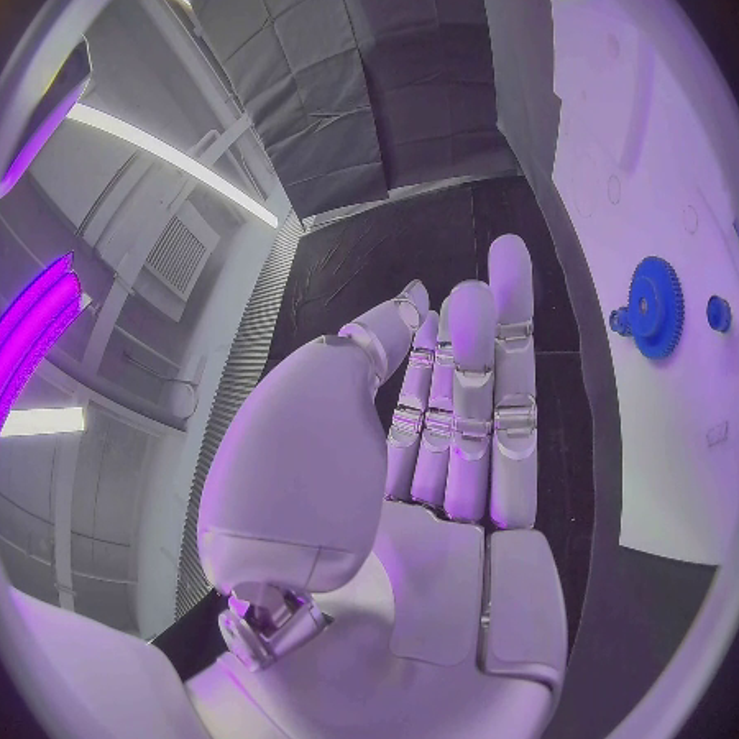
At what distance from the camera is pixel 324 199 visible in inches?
43.31

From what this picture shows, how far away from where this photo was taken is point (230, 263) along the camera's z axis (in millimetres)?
1715

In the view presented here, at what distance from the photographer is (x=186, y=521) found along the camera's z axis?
1019mm

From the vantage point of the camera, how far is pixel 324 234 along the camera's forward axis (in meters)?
1.338

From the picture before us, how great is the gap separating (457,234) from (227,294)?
170.6cm

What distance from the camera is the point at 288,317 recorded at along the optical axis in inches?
47.82

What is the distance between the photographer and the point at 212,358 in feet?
4.660

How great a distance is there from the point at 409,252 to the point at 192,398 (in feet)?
5.458

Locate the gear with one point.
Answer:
(652, 309)

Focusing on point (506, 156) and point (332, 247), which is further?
point (332, 247)

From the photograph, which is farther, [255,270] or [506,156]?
[255,270]

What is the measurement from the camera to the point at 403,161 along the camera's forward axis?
3.143 ft

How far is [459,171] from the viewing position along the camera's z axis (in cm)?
95.6

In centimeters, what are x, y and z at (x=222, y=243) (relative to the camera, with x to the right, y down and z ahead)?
(-137.3, -94.7, 170.8)

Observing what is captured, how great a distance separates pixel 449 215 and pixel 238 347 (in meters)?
1.424

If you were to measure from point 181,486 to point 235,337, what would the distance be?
94.8 centimetres

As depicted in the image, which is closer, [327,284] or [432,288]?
[432,288]

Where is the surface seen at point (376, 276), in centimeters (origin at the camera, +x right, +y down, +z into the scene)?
(3.5, -35.1, 102.4)
